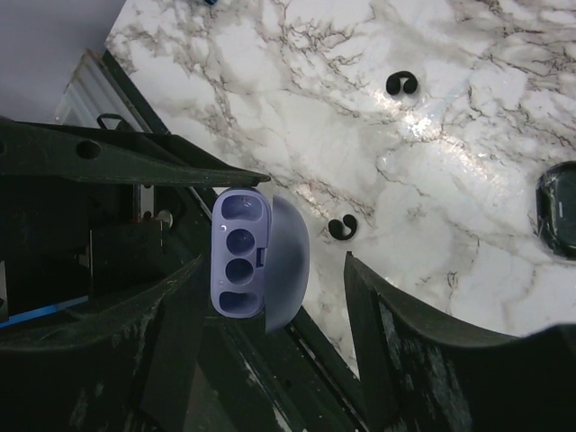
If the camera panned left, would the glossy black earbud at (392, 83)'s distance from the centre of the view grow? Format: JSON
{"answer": "yes"}

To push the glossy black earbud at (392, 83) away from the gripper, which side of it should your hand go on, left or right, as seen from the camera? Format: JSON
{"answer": "left"}

